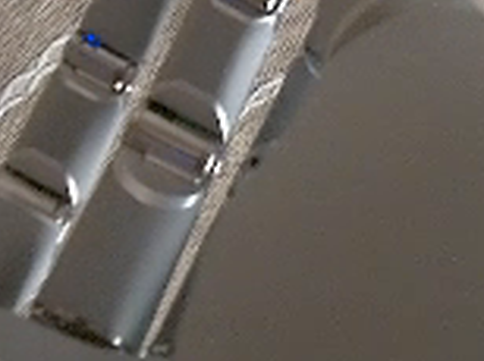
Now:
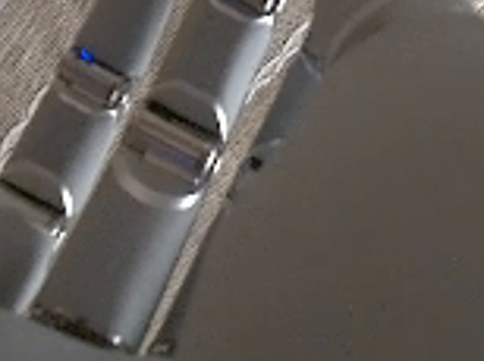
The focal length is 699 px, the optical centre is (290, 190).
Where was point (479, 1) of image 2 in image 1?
out of view
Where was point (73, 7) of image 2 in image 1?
out of view
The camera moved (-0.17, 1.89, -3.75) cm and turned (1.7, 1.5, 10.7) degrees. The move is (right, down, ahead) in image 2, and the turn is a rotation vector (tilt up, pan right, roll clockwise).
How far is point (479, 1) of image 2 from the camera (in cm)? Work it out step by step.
Same point in image 1: out of view, so can't triangulate
Depth ≈ 58.5 cm
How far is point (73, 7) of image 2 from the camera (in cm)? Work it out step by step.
Same point in image 1: out of view, so can't triangulate
Depth ≈ 44.8 cm
